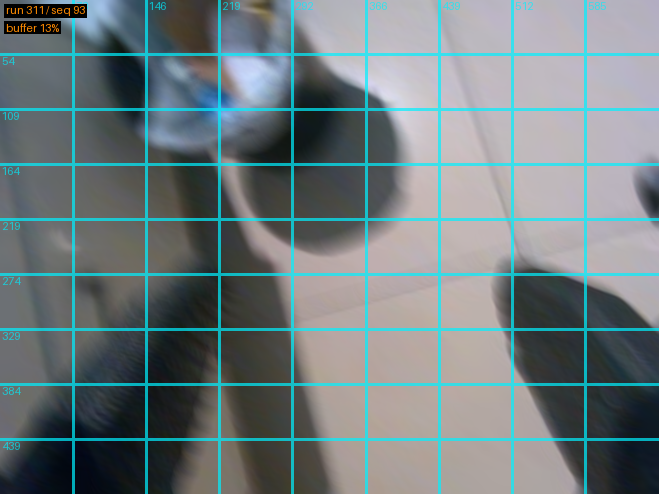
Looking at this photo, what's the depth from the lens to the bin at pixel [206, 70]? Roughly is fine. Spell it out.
five hundred seventy-seven millimetres

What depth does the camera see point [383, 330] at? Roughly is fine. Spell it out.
seven hundred millimetres

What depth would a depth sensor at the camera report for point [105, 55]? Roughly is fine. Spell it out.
five hundred ten millimetres

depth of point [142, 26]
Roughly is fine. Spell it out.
five hundred twenty-two millimetres

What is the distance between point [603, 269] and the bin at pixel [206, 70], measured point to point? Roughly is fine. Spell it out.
six hundred fifteen millimetres

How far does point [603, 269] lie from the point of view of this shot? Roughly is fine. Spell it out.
six hundred one millimetres

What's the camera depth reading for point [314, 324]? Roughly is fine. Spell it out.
seven hundred thirty-seven millimetres

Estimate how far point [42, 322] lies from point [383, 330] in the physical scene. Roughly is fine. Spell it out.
four hundred sixty-nine millimetres

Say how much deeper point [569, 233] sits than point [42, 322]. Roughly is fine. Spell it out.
two hundred four millimetres

